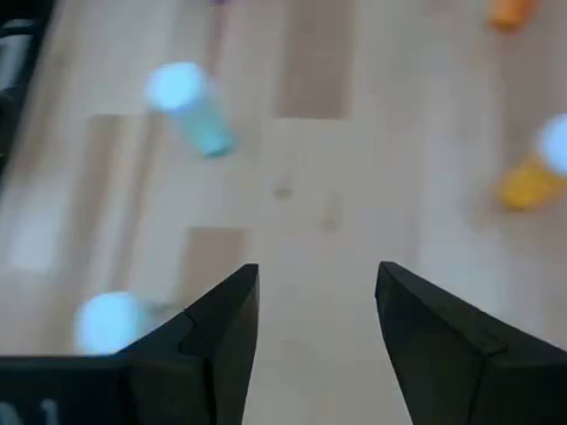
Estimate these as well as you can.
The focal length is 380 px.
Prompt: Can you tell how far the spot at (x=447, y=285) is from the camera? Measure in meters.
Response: 0.199 meters

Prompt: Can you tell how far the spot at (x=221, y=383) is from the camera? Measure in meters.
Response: 0.066 meters

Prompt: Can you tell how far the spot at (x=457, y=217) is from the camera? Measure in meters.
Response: 0.207 meters

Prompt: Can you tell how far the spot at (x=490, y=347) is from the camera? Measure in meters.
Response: 0.060 meters

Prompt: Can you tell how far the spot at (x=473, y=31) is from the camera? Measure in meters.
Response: 0.236 meters

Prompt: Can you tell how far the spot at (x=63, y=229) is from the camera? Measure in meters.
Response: 0.248 meters

